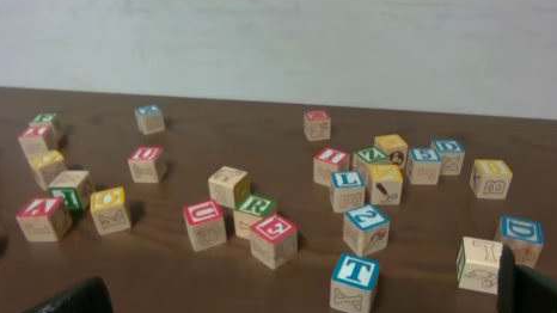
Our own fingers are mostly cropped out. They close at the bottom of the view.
Q1. Which one's closer to the fingers, the yellow-faced cube at (491, 175) or the plain cube at (478, 256)?
A1. the plain cube

